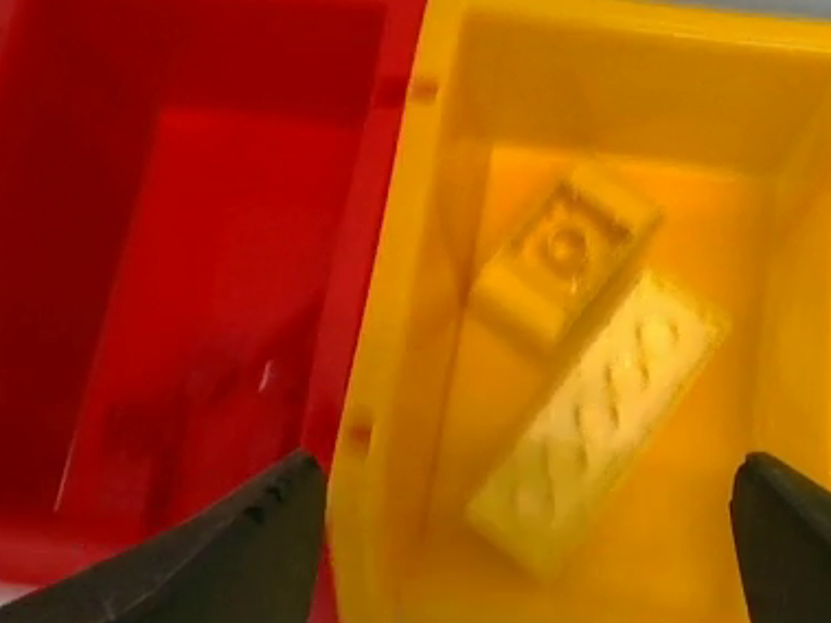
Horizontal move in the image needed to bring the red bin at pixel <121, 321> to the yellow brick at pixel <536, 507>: right.
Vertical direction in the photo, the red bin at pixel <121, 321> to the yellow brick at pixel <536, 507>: down.
